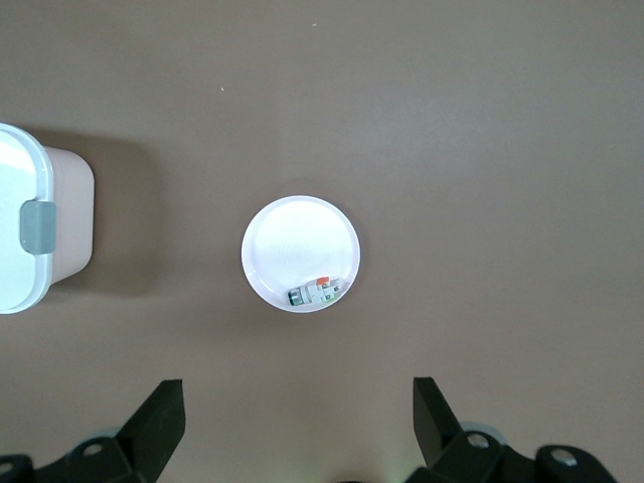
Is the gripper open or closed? The gripper is open.
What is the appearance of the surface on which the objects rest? A plain, smooth, greyish-brown surface.
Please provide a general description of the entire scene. A round white dish holding a small white object with orange and green details rests on a plain greyish-brown surface. A pale container with a light blue lid is partly visible at the left edge. Two black gripper fingers extend into view from the bottom of the image.
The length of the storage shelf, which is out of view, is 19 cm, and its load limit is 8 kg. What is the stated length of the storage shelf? 19 cm
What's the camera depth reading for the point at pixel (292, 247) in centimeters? 61.8 centimetres.
